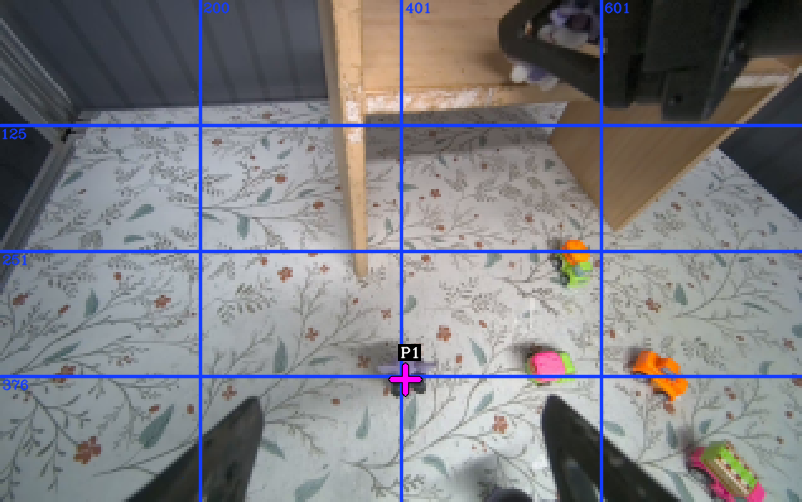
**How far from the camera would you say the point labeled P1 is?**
Depth: 239 millimetres.

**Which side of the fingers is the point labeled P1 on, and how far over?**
Around 6 millimetres right.

